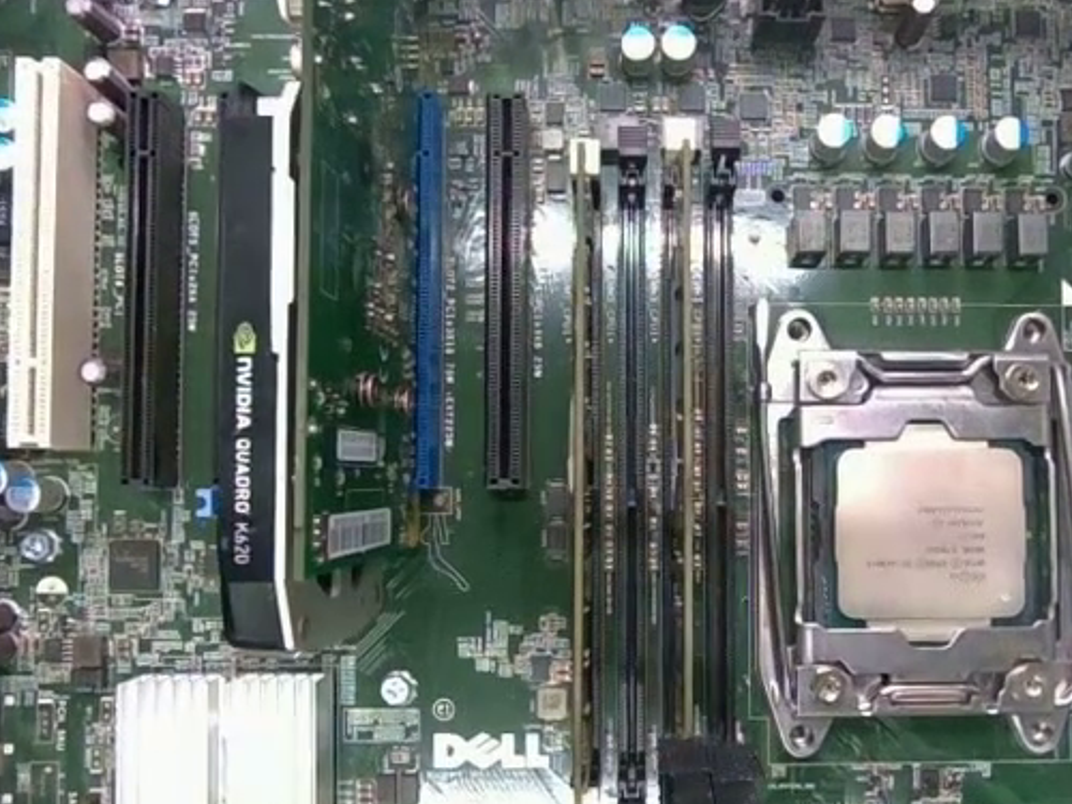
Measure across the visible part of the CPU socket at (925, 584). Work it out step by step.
True size ≈ 8.3 cm
Edge pixels: (925, 352), (925, 715)
Size in the image = 715 - 352 = 363 px
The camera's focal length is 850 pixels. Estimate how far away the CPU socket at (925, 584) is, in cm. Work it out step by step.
Depth = focal length × true size / size in the image = 850 × 8.3 / 363 = 19.4 cm
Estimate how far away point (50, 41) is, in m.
0.199
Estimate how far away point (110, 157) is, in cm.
19.7
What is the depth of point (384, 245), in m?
0.164
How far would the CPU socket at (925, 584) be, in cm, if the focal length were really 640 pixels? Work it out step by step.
Depth = focal length × true size / size in the image = 640 × 8.3 / 363 = 14.6 cm
